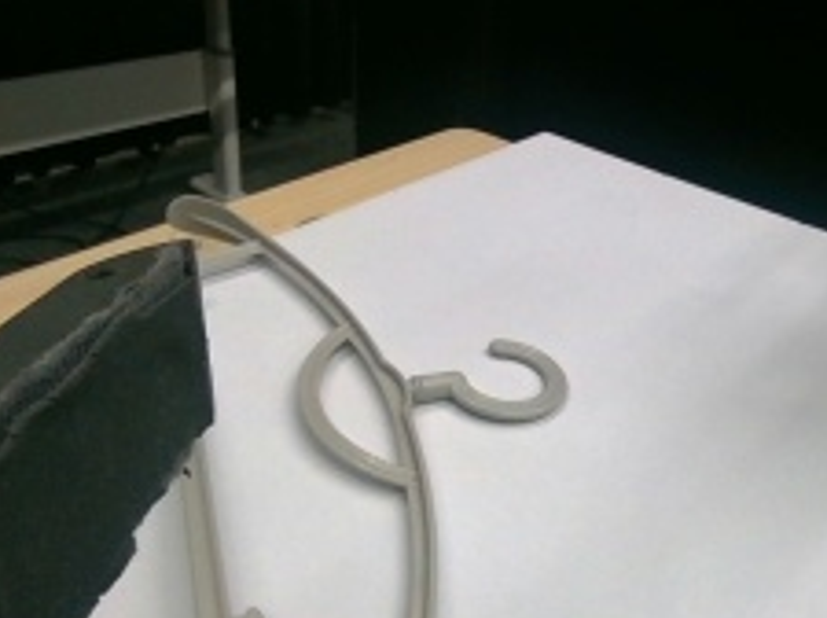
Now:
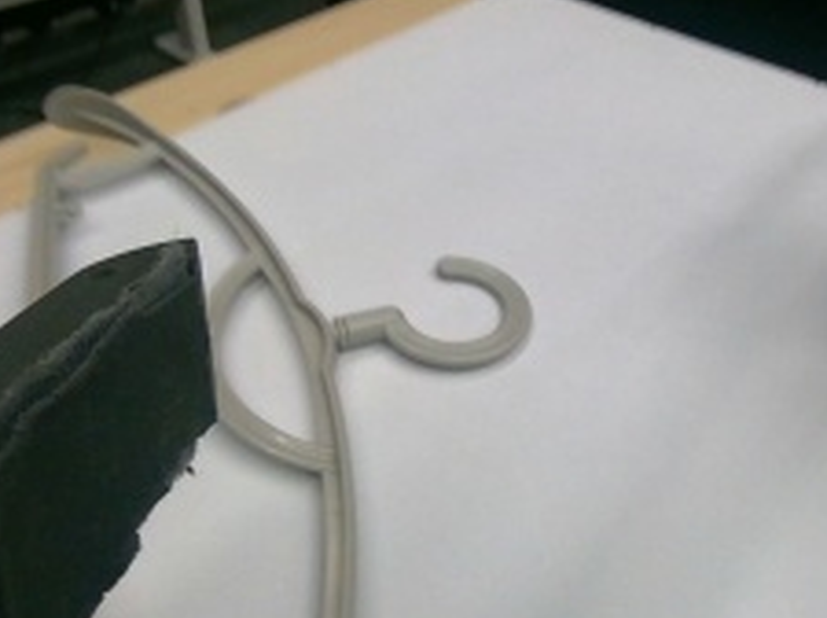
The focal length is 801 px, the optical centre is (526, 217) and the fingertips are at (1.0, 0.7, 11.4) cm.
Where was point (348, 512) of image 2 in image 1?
[429, 519]
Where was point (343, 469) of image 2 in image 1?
[423, 486]
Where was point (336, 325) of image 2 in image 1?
[412, 382]
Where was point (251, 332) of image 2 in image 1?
[343, 386]
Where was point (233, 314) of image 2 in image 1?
[327, 372]
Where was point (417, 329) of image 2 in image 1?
[476, 389]
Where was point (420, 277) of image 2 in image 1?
[477, 354]
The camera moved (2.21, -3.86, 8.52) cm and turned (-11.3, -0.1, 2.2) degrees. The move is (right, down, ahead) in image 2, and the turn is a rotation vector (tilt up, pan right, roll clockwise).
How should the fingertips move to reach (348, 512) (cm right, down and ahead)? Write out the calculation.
In image 1: (429, 519)
Lens distortion: small
Corrected for the turn = (429, 519) rotated by (11.3, 0.1, -2.2) degrees = (444, 352)
Parallax in y = 352 - 512 = -160 px
Pixels from centre = 352 - 217 = 135 px
Depth = (focal length * move down - pixels from centre * move ahead) / parallax = (801 * (-3.86) - 135 * 8.52) / (-160) = (-3091.86 - 1150.2) / (-160) = -4242.06 / (-160) = 26.5 cm
Right of the camera = (x - centre x) * depth / focal length = (348 - 526) * 26.5 / 801 = -5.9 cm
Down from the camera = (y - centre y) * depth / focal length = (512 - 217) * 26.5 / 801 = 9.8 cm
Offset = (right, down, depth) - fingertips = (-5.9, 9.8, 26.5) - (1.0, 0.7, 11.4) = (-6.9, 9.1, 15.1) cm
Between the fingers? no
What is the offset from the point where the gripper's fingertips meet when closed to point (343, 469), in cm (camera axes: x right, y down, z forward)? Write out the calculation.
In image 1: (423, 486)
Lens distortion: small
Corrected for the turn = (423, 486) rotated by (11.3, 0.1, -2.2) degrees = (436, 323)
Parallax in y = 323 - 469 = -146 px
Pixels from centre = 323 - 217 = 106 px
Depth = (focal length * move down - pixels from centre * move ahead) / parallax = (801 * (-3.86) - 106 * 8.52) / (-146) = (-3091.86 - 903.12) / (-146) = -3994.98 / (-146) = 27.4 cm
Right of the camera = (x - centre x) * depth / focal length = (343 - 526) * 27.4 / 801 = -6.3 cm
Down from the camera = (y - centre y) * depth / focal length = (469 - 217) * 27.4 / 801 = 8.6 cm
Offset = (right, down, depth) - fingertips = (-6.3, 8.6, 27.4) - (1.0, 0.7, 11.4) = (-7.3, 7.9, 16.0) cm
Between the fingers? no
